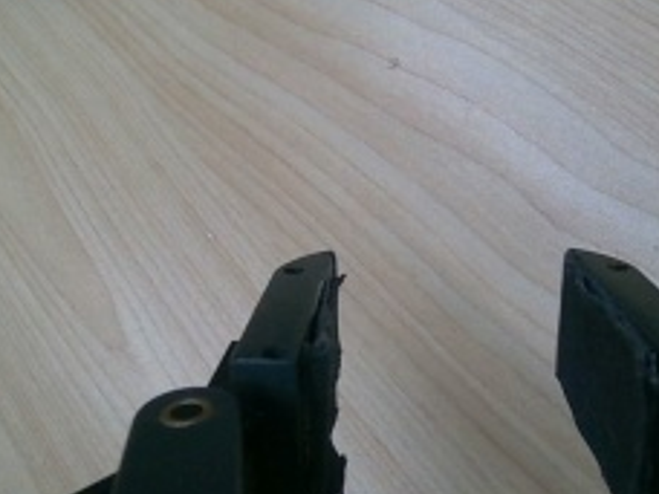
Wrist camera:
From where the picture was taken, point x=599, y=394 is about 82 mm away.
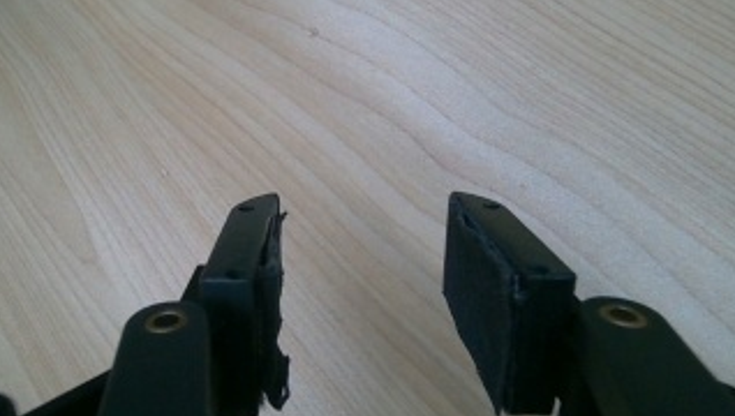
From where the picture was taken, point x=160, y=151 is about 175 mm away.
